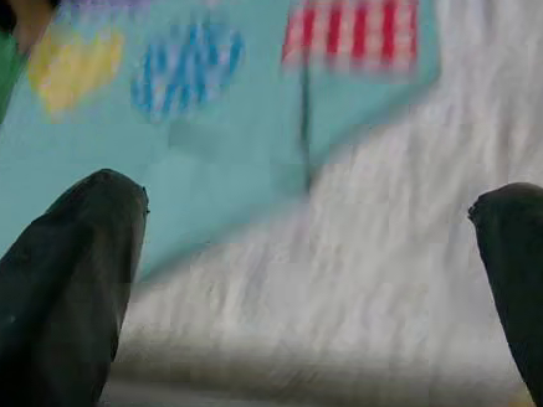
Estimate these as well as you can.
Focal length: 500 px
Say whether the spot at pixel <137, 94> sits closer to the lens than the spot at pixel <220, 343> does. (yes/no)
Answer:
No.
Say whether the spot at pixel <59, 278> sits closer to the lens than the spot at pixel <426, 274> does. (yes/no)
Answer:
Yes.
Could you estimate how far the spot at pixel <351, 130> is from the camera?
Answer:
17.2 in.
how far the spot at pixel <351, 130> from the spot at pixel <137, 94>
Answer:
9.6 in.
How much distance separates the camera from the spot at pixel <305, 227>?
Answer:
16.3 in.
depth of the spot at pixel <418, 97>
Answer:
17.3 in.
